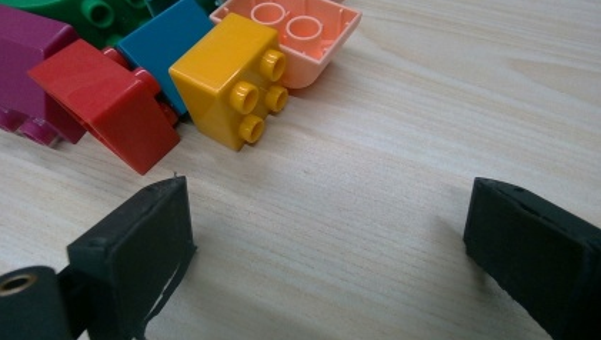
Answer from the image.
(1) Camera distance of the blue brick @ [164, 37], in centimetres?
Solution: 10.4cm
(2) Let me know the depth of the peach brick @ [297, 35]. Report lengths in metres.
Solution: 0.117m
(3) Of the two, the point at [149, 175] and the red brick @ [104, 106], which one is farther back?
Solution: The point at [149, 175]
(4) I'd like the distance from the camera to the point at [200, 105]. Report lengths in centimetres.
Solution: 9.8cm
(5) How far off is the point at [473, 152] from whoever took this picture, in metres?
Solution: 0.115m
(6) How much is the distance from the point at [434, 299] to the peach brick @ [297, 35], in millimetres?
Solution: 101mm
